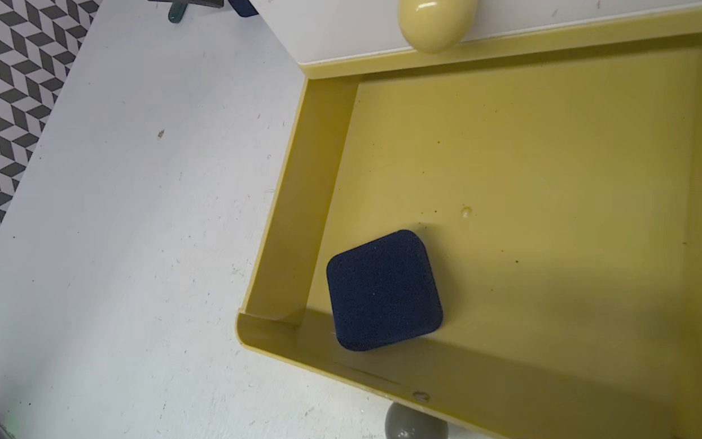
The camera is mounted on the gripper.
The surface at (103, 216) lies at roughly 15.3 in from the camera.
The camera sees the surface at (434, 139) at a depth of 9.6 in.
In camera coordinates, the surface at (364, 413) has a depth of 8.3 in.
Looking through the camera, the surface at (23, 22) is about 21.4 in away.
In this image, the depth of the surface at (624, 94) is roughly 8.3 in.
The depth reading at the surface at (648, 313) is 6.9 in.
